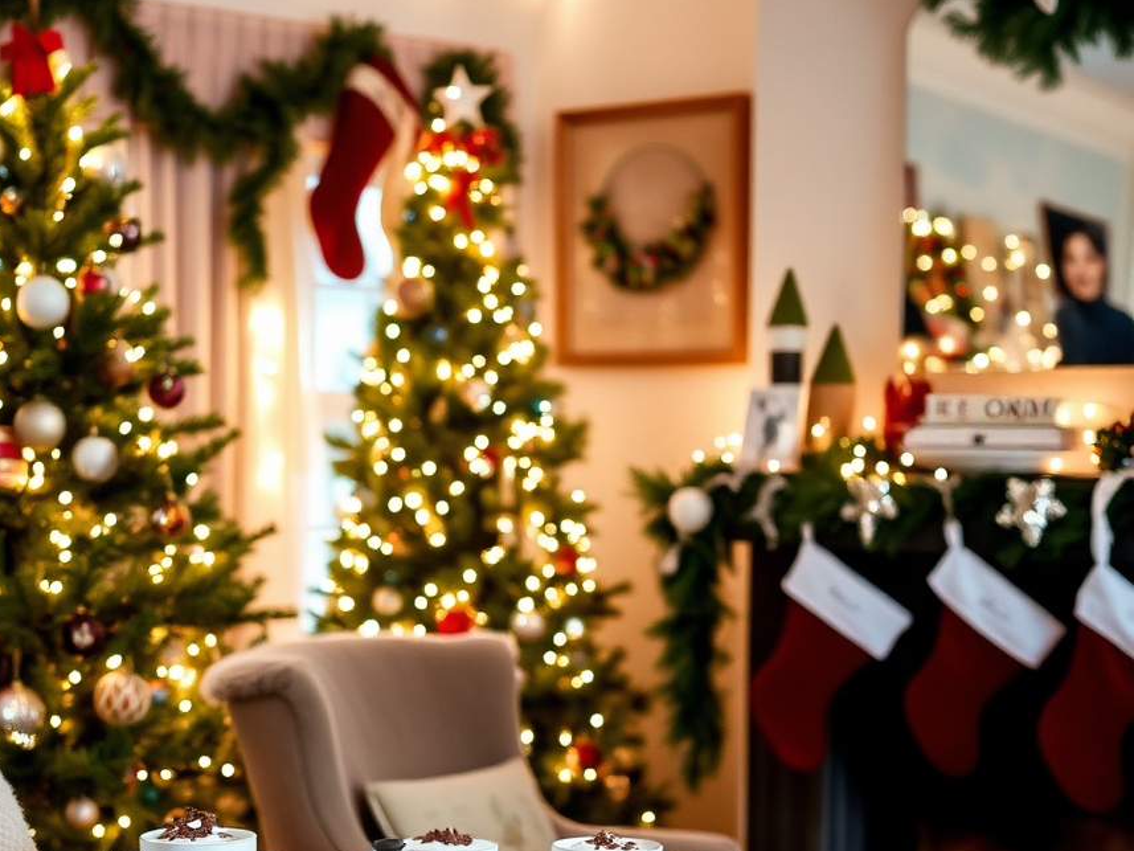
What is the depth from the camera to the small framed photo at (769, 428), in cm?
432.8
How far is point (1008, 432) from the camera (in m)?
3.951
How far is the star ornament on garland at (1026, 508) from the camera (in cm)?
376.3
